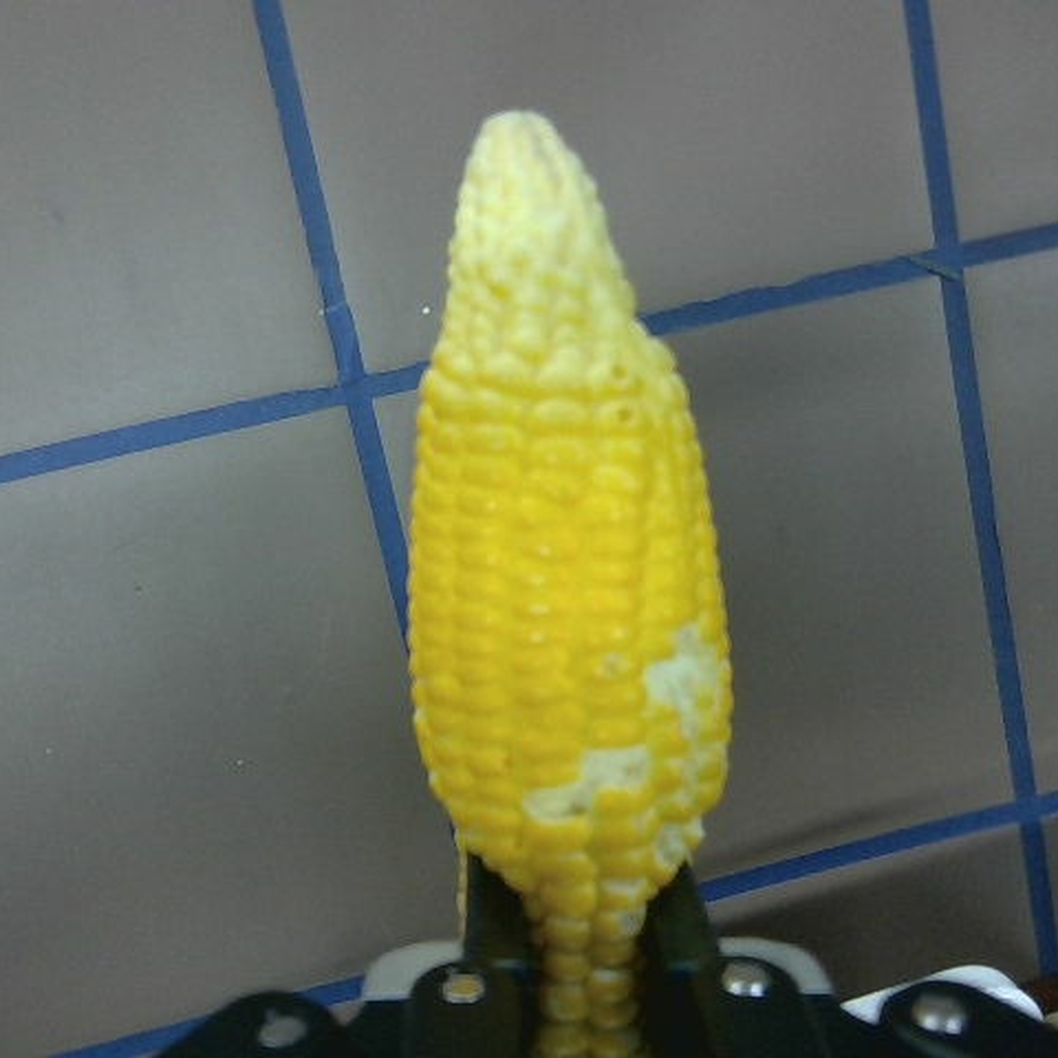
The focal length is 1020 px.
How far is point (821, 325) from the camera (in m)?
0.404
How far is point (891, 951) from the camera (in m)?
0.449
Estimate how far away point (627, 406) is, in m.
0.127
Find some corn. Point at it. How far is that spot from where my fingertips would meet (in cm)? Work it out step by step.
Where the fingertips would meet: pixel (572, 899), depth ≈ 16.0 cm
Corn: pixel (567, 622), depth ≈ 12.5 cm
Ahead = object depth − fingertip depth = 12.5 − 16.0 = -3.5 cm
Right of the fingertips ≈ -0.3 cm
Down from the fingertips ≈ -4.6 cm
Straight-line distance = √(ahead² + right² + down²) = √((-3.5)² + (-0.3)² + (-4.6)²) = 5.8 cm
